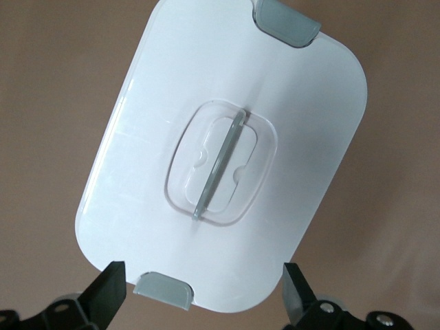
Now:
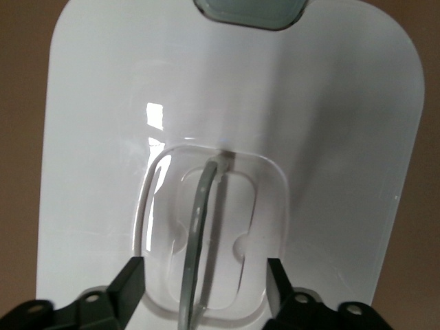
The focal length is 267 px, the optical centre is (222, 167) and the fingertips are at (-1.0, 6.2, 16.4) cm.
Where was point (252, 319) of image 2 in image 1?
[232, 224]
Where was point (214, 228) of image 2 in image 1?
[225, 157]
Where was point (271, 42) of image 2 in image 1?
[290, 54]
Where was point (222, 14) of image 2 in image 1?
[266, 28]
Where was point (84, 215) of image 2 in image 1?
[143, 127]
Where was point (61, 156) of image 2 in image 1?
[140, 84]
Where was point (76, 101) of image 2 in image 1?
[160, 52]
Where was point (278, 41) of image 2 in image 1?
[293, 54]
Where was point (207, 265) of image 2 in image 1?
[214, 180]
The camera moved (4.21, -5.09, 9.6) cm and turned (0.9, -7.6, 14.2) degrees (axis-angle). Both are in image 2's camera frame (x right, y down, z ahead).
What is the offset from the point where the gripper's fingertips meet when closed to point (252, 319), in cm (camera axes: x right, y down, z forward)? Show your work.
In image 1: (232, 224)
Lens distortion: small
Corrected for the turn = (232, 224) rotated by (-0.9, 7.6, -14.2) degrees = (282, 221)
Shift in y = 221 - 319 = -98 px
Pixels from centre = 221 - 167 = 54 px
Depth = (focal length × move down - pixels from centre × move ahead) / shift = (267 × (-5.09) - 54 × 9.6) / (-98) = (-1359.03 - 518.4) / (-98) = -1877.43 / (-98) = 19.2 cm
Right of the camera = (x - centre x) × depth / focal length = (252 - 222) × 19.2 / 267 = 2.2 cm
Down from the camera = (y - centre y) × depth / focal length = (319 - 167) × 19.2 / 267 = 10.9 cm
Offset = (right, down, depth) - fingertips = (2.2, 10.9, 19.2) - (-1.0, 6.2, 16.4) = (3.2, 4.7, 2.8) cm
Is that point where the fingertips would close? no
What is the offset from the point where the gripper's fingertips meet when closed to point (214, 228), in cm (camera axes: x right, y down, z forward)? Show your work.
In image 1: (225, 157)
Lens distortion: small
Corrected for the turn = (225, 157) rotated by (-0.9, 7.6, -14.2) degrees = (258, 156)
Shift in y = 156 - 228 = -72 px
Pixels from centre = 156 - 167 = -11 px
Depth = (focal length × move down - pixels from centre × move ahead) / shift = (267 × (-5.09) - (-11) × 9.6) / (-72) = (-1359.03 - (-105.6)) / (-72) = -1253.43 / (-72) = 17.4 cm
Right of the camera = (x - centre x) × depth / focal length = (214 - 222) × 17.4 / 267 = -0.5 cm
Down from the camera = (y - centre y) × depth / focal length = (228 - 167) × 17.4 / 267 = 4.0 cm
Offset = (right, down, depth) - fingertips = (-0.5, 4.0, 17.4) - (-1.0, 6.2, 16.4) = (0.5, -2.2, 1.0) cm
Is that point where the fingertips would close? no
